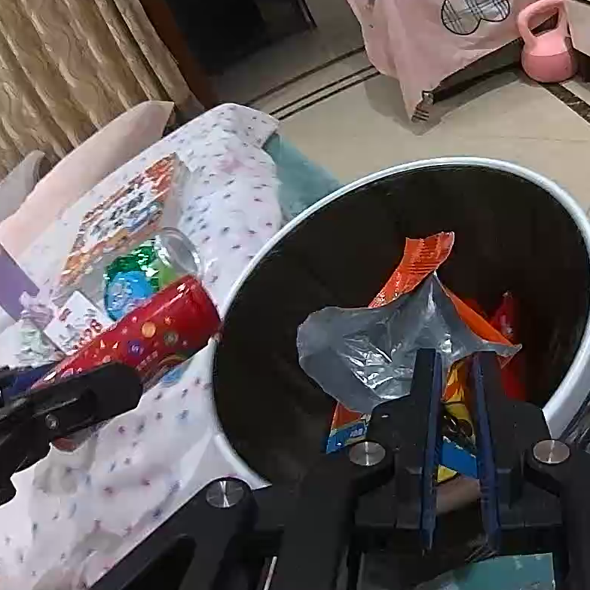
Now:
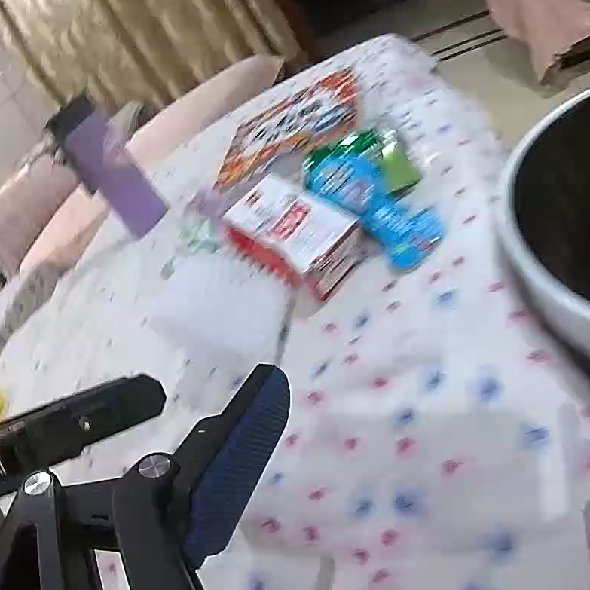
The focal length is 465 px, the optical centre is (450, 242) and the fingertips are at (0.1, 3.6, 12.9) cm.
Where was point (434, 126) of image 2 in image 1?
[219, 226]
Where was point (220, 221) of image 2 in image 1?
[45, 333]
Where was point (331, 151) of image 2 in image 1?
[127, 262]
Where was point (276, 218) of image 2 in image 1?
[80, 333]
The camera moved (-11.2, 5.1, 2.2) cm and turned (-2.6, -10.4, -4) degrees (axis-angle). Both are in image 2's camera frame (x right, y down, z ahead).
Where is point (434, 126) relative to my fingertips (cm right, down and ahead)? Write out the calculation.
In image 1: (219, 226)
Lens distortion: too large to triangulate
Estimated depth: about 36.5 cm
Right of the camera: about -1.3 cm
Down from the camera: about -9.3 cm
Offset = (right, down, depth) - fingertips = (-1.3, -9.3, 36.5) - (0.1, 3.6, 12.9) = (-1.4, -12.9, 23.6) cm
Would the fingertips close on that exact spot? no
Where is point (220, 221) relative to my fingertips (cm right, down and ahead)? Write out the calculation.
In image 1: (45, 333)
Lens distortion: too large to triangulate
Estimated depth: about 29.0 cm
Right of the camera: about -15.7 cm
Down from the camera: about -1.4 cm
Offset = (right, down, depth) - fingertips = (-15.7, -1.4, 29.0) - (0.1, 3.6, 12.9) = (-15.8, -5.0, 16.1) cm
Would the fingertips close on that exact spot? no
